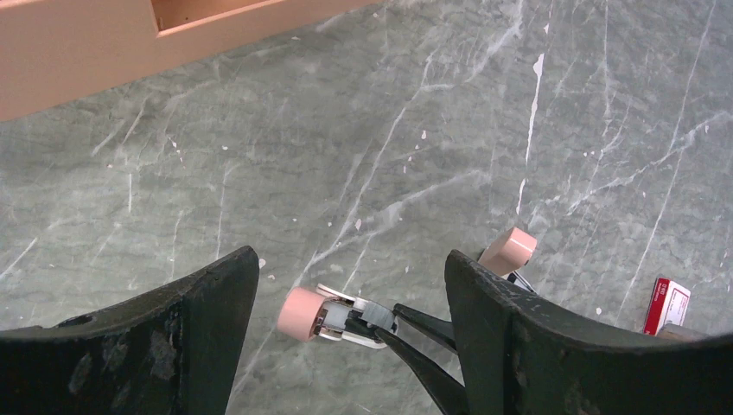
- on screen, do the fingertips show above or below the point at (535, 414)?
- above
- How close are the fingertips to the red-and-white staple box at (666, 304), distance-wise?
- 379 mm
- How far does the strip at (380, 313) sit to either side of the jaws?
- right by 16 mm
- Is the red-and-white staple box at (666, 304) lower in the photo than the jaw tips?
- yes
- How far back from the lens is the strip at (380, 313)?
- 237 mm
